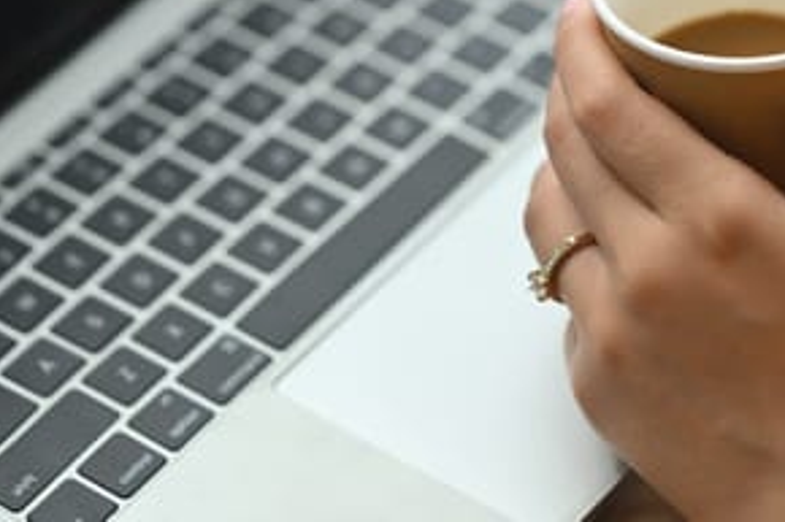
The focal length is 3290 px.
Which has the lower depth value, the cup rim or the space bar key located at (358, 244)?
the cup rim
